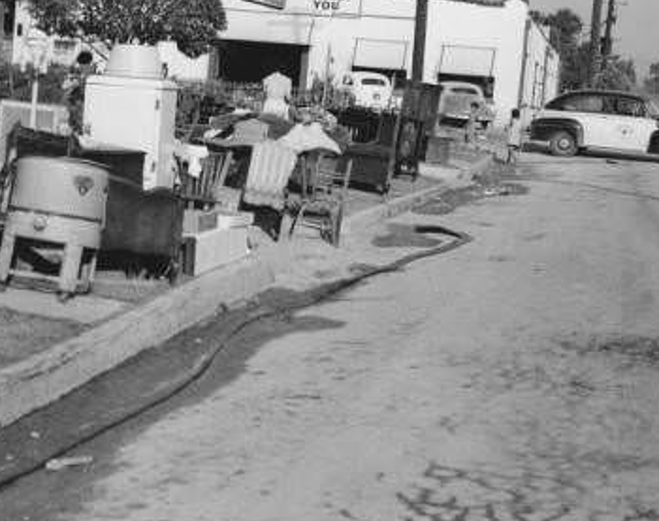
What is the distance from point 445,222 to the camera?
16.2 meters

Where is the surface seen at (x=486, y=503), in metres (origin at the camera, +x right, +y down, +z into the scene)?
(0.61, 0.94, 5.02)

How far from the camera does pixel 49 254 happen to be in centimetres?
921

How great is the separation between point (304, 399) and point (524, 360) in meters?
1.72

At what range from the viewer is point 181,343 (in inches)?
316

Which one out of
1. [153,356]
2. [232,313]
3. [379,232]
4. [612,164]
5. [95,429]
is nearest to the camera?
[95,429]

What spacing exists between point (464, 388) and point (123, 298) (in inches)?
103

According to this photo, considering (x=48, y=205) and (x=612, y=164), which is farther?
(x=612, y=164)

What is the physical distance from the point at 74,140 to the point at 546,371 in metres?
4.35

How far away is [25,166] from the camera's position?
7.72 meters

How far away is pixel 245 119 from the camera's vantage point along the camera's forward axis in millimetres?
16854

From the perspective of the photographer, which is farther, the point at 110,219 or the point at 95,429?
the point at 110,219

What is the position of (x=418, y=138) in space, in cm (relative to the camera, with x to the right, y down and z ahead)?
(148, -205, 2086)

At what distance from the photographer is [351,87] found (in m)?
40.4

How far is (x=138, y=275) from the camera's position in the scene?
361 inches

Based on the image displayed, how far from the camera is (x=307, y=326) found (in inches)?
351

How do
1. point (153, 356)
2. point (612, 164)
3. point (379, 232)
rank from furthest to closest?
point (612, 164) → point (379, 232) → point (153, 356)

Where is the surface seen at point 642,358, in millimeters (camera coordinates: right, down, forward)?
(1934, 598, 7984)

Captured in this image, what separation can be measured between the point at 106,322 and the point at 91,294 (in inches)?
33.3

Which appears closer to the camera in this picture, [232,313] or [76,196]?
[76,196]

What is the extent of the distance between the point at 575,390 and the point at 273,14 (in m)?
44.1

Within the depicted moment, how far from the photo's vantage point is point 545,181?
78.0ft

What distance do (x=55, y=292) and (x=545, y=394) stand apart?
10.6ft
